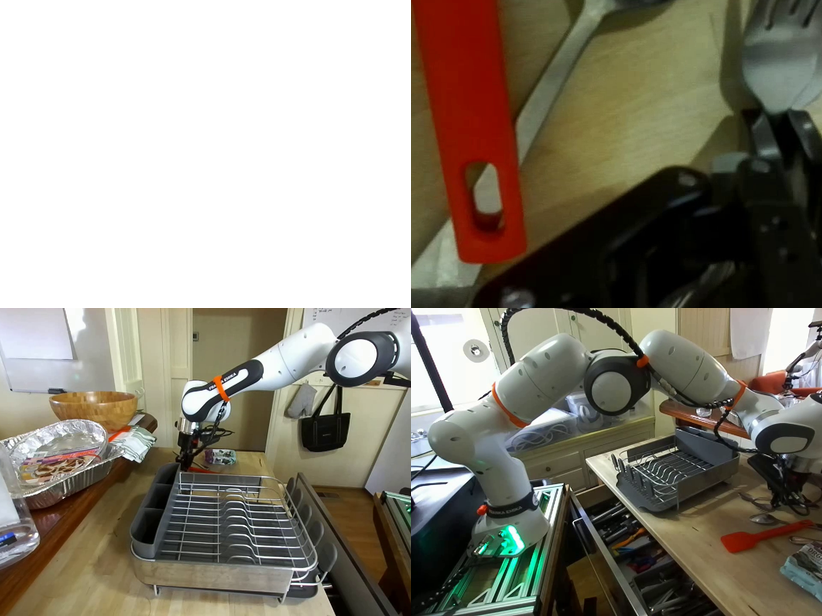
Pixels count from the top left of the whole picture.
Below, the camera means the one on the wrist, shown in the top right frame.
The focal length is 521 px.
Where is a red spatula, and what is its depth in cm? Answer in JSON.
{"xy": [453, 11], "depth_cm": 12.9}
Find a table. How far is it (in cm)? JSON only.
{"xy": [617, 116], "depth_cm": 16.5}
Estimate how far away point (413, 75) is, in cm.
14.5
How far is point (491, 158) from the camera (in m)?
0.146
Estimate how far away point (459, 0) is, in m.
0.129
